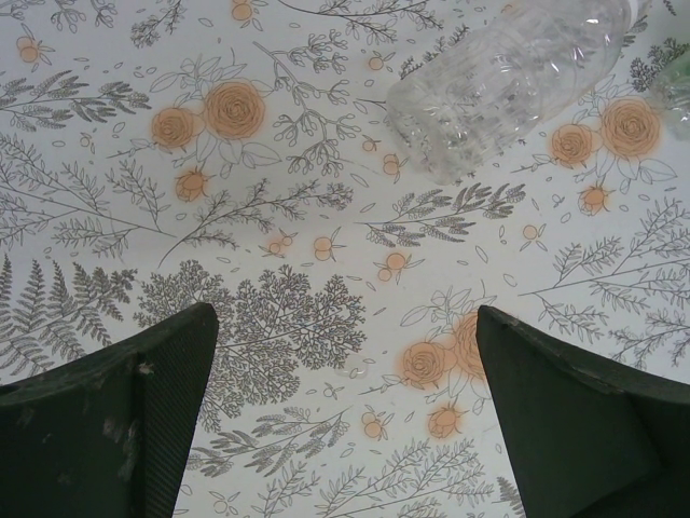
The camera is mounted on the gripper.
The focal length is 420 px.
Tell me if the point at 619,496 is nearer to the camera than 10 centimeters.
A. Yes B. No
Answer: A. Yes
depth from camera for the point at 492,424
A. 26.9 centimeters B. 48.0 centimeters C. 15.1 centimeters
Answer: A. 26.9 centimeters
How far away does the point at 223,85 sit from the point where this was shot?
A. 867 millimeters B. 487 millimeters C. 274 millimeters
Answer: C. 274 millimeters
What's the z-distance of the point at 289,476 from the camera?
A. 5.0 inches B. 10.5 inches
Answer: B. 10.5 inches
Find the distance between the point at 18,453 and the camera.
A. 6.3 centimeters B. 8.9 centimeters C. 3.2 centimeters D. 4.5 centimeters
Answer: A. 6.3 centimeters
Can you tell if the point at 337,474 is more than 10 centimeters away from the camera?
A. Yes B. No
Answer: A. Yes
